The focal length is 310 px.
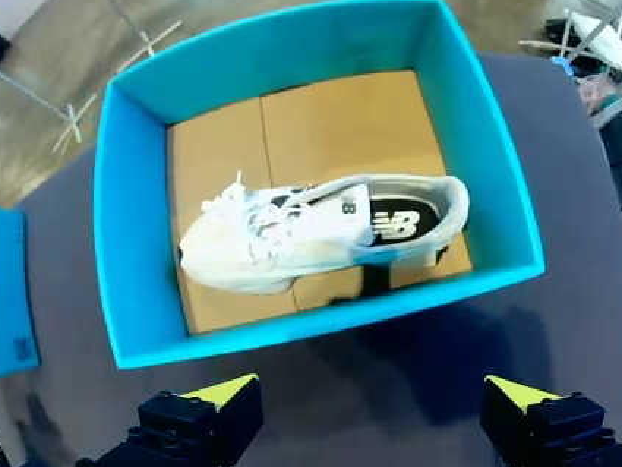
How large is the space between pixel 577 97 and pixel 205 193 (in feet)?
2.011

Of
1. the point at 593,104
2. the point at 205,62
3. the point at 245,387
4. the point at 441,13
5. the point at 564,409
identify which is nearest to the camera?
the point at 564,409

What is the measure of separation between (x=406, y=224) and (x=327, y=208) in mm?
93

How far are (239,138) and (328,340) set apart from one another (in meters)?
0.272

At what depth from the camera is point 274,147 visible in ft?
1.225

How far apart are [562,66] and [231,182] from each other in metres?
0.592

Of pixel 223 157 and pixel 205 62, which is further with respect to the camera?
pixel 223 157

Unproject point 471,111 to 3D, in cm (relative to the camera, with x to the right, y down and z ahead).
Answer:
(14.7, -12.2, 25.2)

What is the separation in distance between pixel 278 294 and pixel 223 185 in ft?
0.496

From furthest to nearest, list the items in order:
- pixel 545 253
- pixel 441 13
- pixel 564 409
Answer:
pixel 545 253, pixel 441 13, pixel 564 409

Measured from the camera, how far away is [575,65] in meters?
1.003

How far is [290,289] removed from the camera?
34.5cm

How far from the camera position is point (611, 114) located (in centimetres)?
81.6

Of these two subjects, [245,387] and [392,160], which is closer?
[245,387]

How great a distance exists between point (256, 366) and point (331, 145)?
0.278 metres

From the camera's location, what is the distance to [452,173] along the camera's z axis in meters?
0.329

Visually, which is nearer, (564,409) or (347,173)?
(564,409)

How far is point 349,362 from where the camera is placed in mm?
329

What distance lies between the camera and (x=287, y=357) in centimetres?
33.8

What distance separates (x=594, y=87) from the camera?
874 mm

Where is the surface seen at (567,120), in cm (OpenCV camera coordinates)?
(39.3, -20.2, 34.5)

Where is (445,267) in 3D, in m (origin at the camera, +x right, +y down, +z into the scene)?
(0.154, 0.037, 0.330)

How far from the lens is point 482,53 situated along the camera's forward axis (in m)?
0.377
